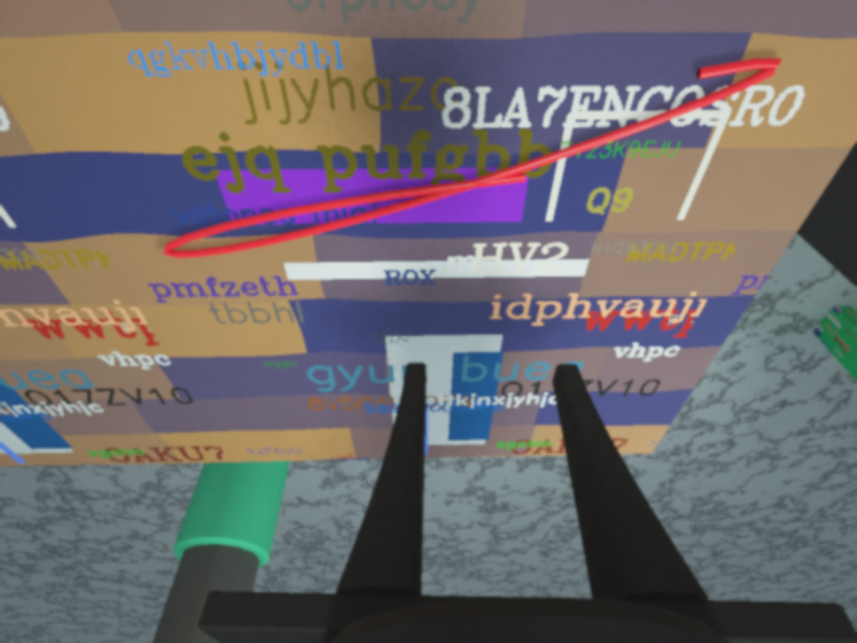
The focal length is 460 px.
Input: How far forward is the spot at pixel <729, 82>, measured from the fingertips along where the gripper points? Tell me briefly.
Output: Approximately 0.108 m.
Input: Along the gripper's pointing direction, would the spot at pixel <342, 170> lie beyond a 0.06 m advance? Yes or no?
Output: yes
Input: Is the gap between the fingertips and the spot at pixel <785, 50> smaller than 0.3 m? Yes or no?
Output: yes
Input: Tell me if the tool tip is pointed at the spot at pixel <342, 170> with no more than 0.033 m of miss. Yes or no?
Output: no
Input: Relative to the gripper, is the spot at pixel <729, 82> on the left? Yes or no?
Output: no
